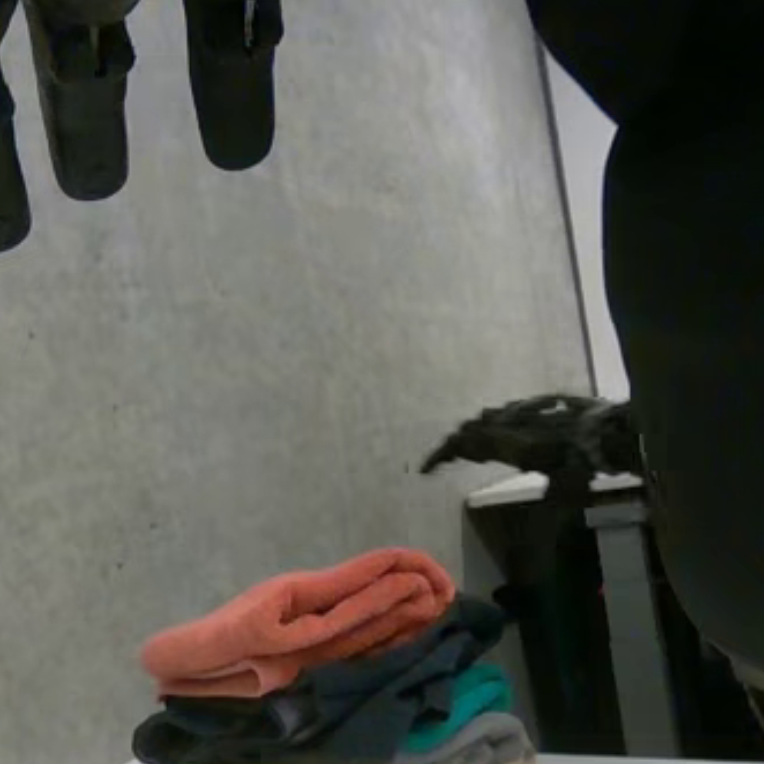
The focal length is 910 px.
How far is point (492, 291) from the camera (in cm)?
209.2
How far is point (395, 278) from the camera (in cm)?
166.6
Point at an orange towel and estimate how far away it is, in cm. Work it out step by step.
Pixel: (298, 610)
Endpoints: (279, 576), (313, 665)
Apparent span = √((313 − 279)² + (665 − 576)²) = 95 px
True span ≈ 6.8 cm
Distance from the camera = focal length × true span ÷ apparent span = 910 × 6.8 ÷ 95 = 65.1 cm
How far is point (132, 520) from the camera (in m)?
1.04
